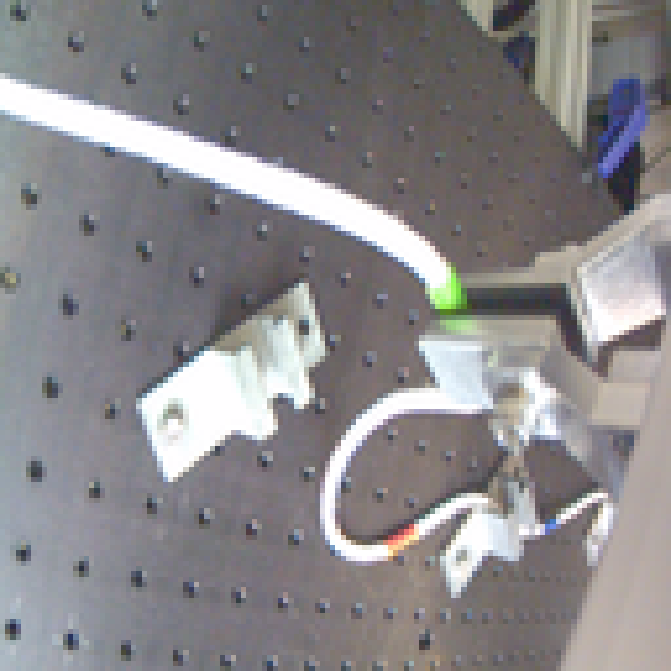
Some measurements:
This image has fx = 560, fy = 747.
less depth (point (401, 432) vs point (91, 448))	Point (91, 448).
distance from camera to point (39, 55)	7 inches.
Distance (point (133, 254), point (259, 311))	2 inches.
lens-to-point (579, 521) distance	17 inches.
sensor-to-point (133, 254) distance	8 inches.
more remote of point (259, 311) and point (359, 484)	Point (359, 484).
estimated 3D distance, point (579, 521) to point (359, 484)	10 inches.
